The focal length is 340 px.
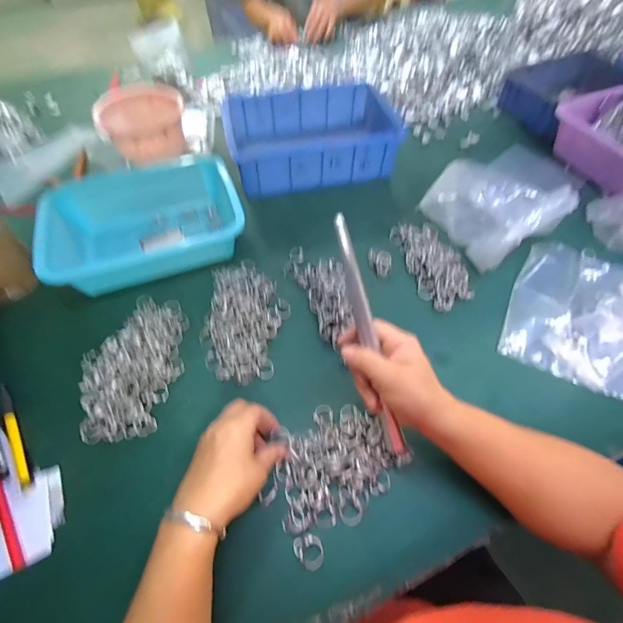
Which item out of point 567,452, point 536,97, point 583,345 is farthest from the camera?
point 536,97

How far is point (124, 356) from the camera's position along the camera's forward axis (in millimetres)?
399

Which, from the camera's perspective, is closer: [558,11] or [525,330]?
[525,330]

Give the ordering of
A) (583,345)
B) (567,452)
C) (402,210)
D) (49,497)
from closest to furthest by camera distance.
(567,452), (49,497), (583,345), (402,210)

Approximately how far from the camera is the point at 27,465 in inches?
14.46

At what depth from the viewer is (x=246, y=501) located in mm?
293

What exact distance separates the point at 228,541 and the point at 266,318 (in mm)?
247

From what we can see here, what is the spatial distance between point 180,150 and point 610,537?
0.760 metres

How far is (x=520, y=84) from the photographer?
26.80 inches

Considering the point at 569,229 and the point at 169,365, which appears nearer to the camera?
the point at 169,365

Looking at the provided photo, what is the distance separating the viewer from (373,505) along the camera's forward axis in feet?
1.124

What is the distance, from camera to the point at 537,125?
68.9 centimetres

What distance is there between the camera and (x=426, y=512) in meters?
0.344

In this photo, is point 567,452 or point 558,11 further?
point 558,11

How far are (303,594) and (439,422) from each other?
0.650 feet

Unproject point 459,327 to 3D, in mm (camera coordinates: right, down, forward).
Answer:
(201, 21, 458)

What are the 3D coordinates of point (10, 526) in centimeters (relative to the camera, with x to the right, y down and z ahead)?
(-30.0, 21.4, 33.6)

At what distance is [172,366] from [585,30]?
1.262 meters

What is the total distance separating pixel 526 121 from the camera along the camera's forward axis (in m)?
0.704

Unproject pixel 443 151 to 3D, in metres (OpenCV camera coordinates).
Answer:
(0.265, -0.321, 0.676)

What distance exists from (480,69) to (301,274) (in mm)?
724

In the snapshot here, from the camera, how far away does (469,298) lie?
0.474 meters

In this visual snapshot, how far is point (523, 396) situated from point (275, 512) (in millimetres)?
315
